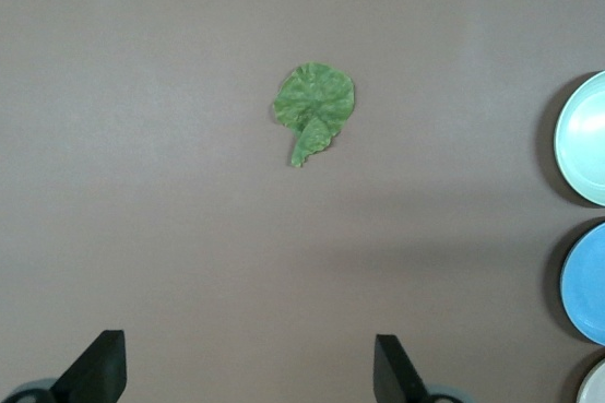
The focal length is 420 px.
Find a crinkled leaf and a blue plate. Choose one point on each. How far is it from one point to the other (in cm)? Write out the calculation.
Crinkled leaf: at (313, 103), depth ≈ 60.3 cm
Blue plate: at (593, 269), depth ≈ 62.0 cm
Offset in the image plane ≈ 48.0 cm
Depth offset = 62.0 - 60.3 = 1.7 cm
Straight-line distance = sqrt(offset in the image plane^2 + depth offset^2) = sqrt(48.0^2 + 1.7^2) = 48.0 cm
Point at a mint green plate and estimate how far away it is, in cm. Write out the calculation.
Position in the image: (591, 121)
Edges: (589, 80), (589, 199)
Span in pixels = 199 - 80 = 119 px
Real span ≈ 16.9 cm
Distance from the camera = focal length * real span / span in pixels = 420 * 16.9 / 119 = 59.6 cm
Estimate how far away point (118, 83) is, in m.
0.608
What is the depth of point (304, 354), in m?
0.644
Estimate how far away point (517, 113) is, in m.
0.608
